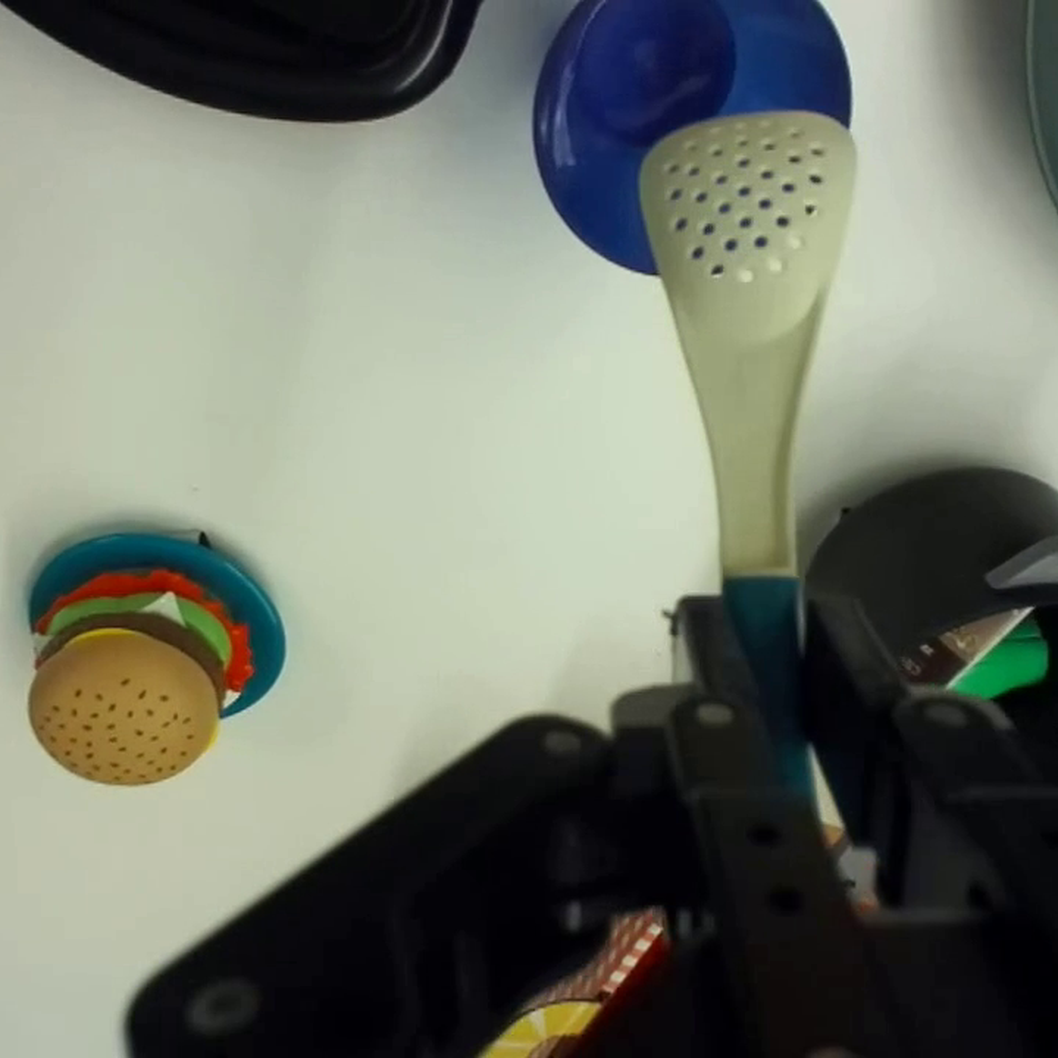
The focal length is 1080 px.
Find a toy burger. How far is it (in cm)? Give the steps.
Location: (156, 629)
Edges: (38, 657), (283, 661)
Apparent span = sqrt((283 - 38)^2 + (661 - 657)^2) = 245 px
Actual span ≈ 9.3 cm
Distance from the camera = focal length * actual span / apparent span = 1080 * 9.3 / 245 = 41.0 cm
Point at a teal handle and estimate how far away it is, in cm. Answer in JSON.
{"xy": [764, 597], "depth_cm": 17.0}
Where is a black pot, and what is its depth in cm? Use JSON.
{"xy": [966, 545], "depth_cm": 37.1}
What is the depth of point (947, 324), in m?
0.393
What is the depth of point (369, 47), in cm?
30.4
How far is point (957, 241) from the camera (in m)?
0.376
